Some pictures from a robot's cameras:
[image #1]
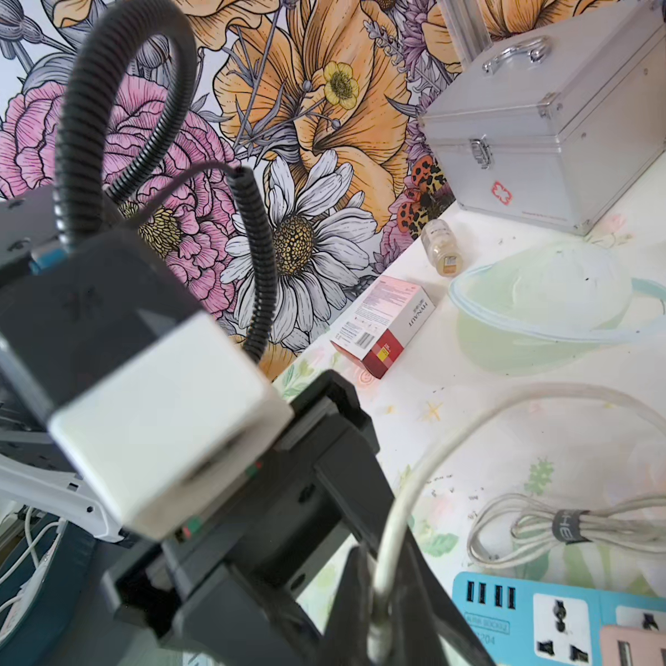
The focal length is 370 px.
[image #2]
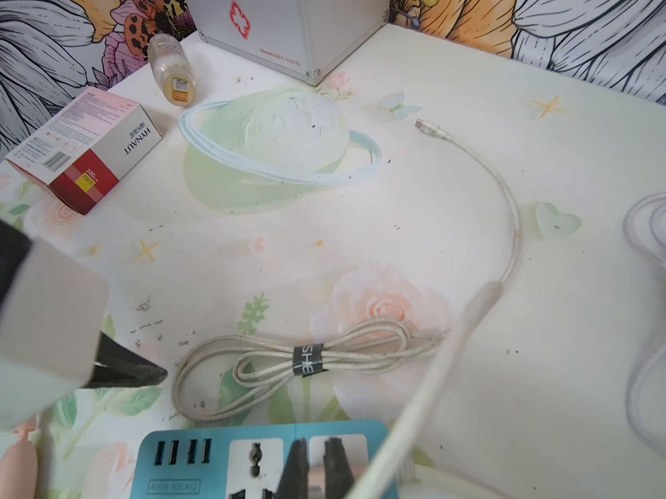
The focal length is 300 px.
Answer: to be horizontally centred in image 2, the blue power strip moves right.
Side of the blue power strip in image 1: right.
